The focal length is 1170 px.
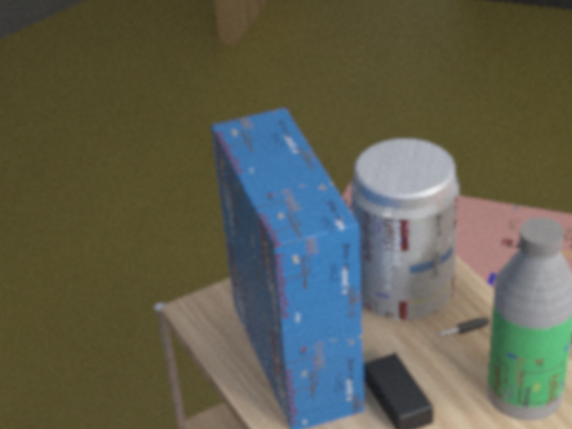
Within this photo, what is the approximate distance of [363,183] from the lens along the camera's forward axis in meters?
0.917

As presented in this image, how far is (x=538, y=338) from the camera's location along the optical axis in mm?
829

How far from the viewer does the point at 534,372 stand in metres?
0.851

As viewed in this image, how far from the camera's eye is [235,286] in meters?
0.974

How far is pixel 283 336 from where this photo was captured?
825mm

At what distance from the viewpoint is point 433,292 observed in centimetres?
96.2

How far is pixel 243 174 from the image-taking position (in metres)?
0.841
